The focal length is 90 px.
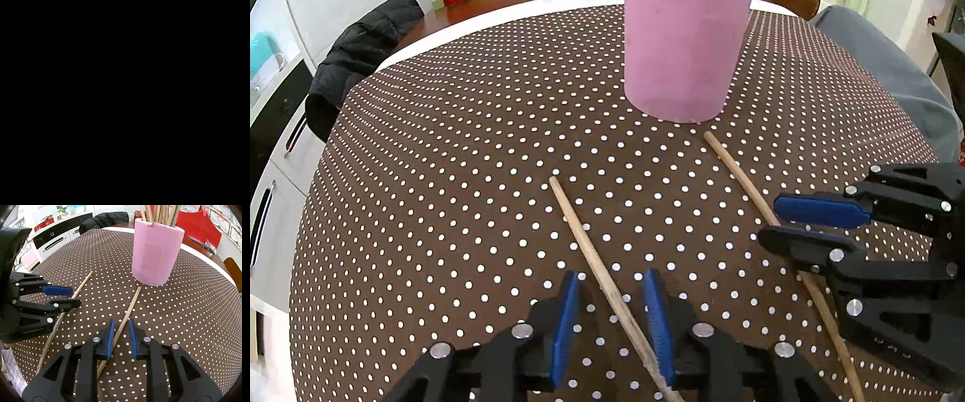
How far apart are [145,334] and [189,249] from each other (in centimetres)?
41.2

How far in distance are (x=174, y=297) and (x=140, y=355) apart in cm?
12.6

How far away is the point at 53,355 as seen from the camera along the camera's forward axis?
0.09m

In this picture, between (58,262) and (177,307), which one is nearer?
(177,307)

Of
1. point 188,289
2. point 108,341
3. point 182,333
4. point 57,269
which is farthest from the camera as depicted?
point 57,269

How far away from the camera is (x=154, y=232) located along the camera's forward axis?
0.09 metres

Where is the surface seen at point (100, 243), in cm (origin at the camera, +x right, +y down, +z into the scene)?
(-7.4, -19.4, 28.1)

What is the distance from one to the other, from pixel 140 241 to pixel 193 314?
0.494 ft

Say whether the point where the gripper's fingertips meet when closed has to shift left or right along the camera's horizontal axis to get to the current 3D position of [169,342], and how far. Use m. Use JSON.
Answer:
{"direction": "right", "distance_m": 0.065}

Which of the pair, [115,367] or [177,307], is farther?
[177,307]

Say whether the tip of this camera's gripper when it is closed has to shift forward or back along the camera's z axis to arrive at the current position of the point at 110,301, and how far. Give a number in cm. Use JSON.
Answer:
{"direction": "forward", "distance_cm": 1.9}

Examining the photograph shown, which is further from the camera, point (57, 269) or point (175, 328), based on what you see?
point (57, 269)

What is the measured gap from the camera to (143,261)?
13.9 centimetres

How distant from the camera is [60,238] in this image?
718 mm

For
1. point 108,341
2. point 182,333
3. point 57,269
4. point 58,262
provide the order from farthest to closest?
point 58,262 > point 57,269 > point 182,333 > point 108,341

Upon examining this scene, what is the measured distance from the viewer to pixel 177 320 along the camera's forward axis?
0.12m

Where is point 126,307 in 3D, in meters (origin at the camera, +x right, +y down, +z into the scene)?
(0.007, 0.015, 0.141)

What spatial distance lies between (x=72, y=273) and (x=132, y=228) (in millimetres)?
429

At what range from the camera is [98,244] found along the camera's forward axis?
274mm

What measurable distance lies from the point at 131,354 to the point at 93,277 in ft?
0.51

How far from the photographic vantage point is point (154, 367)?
0.155 feet

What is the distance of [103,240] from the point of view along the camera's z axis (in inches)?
11.74

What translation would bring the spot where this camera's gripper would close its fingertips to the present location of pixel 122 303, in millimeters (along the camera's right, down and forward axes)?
(0, -28, 17)

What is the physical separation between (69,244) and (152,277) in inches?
15.00

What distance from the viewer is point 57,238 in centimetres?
68.3

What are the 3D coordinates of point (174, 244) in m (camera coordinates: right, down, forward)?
(0.075, -0.077, 0.101)

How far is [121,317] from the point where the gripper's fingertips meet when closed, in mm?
10
